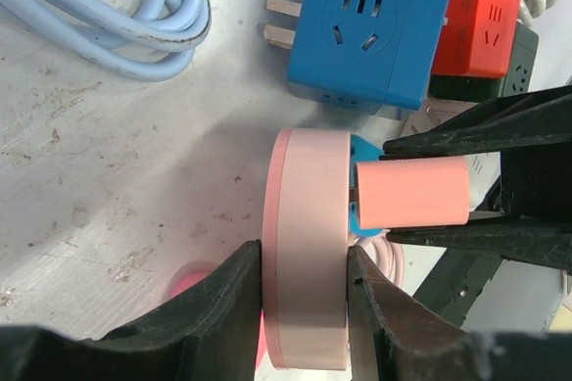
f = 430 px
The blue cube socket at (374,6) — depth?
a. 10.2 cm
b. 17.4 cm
b
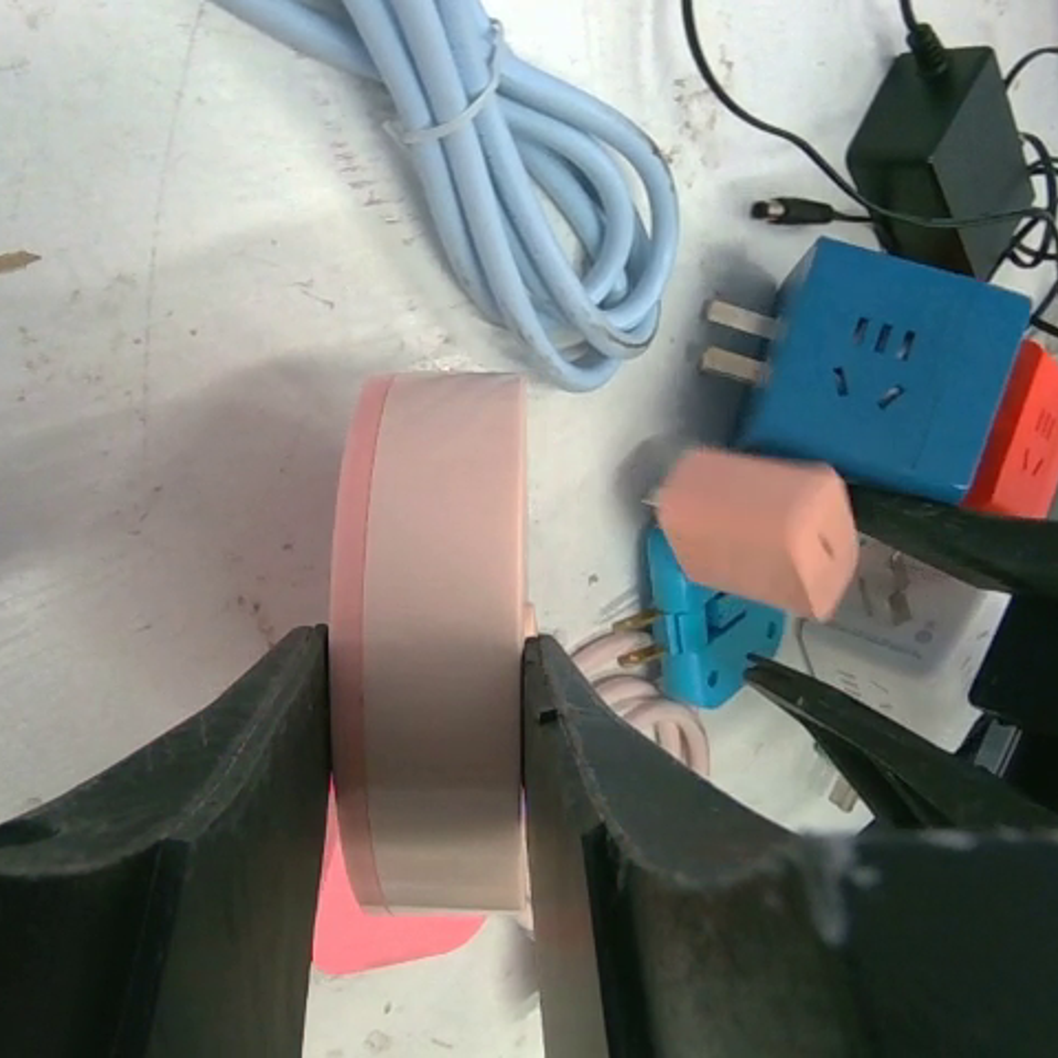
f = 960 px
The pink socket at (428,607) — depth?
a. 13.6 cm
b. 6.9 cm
a
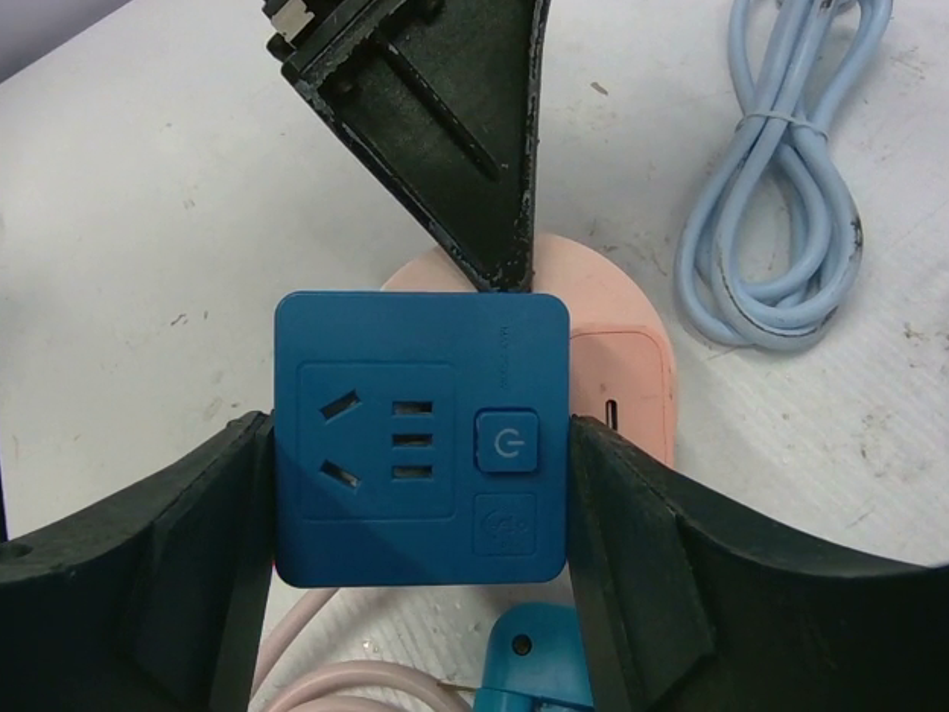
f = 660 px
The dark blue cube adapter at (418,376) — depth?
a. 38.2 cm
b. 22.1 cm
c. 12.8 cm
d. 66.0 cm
c
